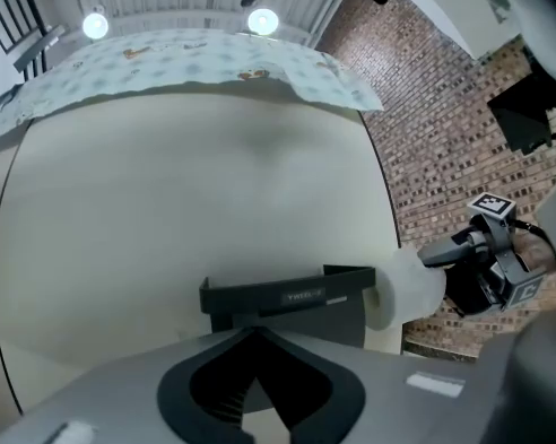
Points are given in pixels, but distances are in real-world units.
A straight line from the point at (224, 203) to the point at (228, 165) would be 6 cm long.
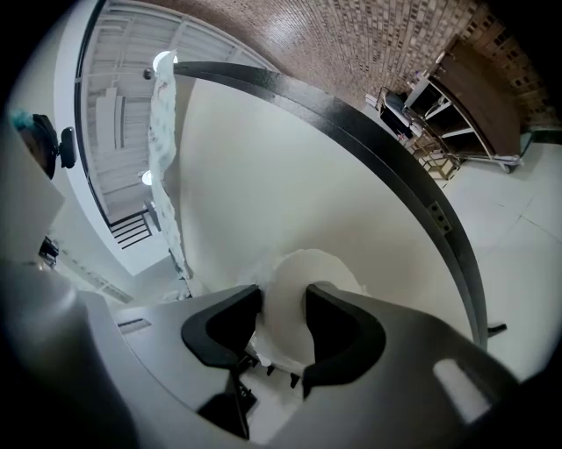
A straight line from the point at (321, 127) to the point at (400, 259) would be 15 cm long.
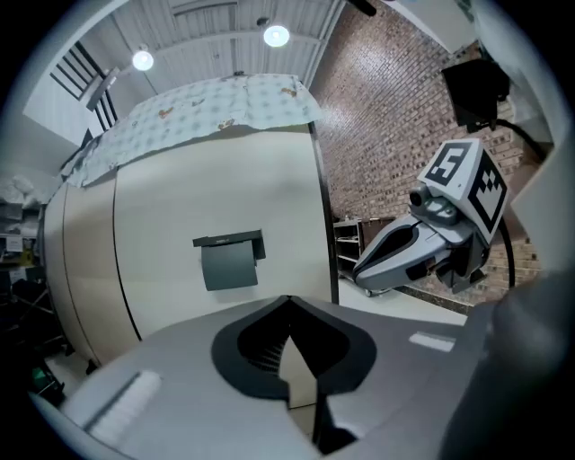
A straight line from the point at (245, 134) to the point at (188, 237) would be 42 cm long.
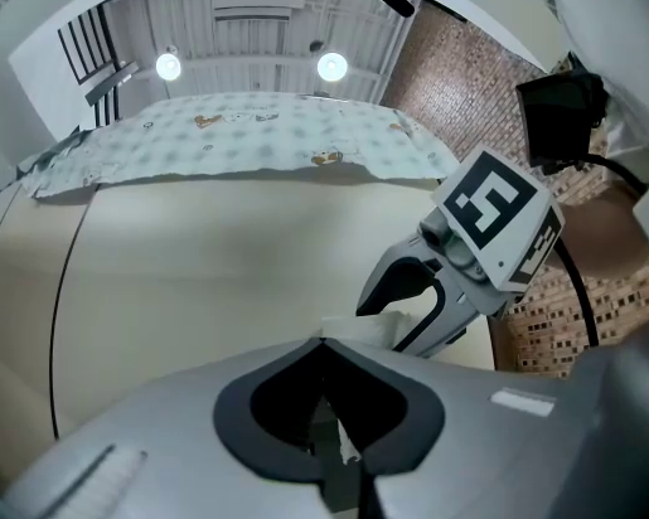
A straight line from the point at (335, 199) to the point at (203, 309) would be 29 cm long.
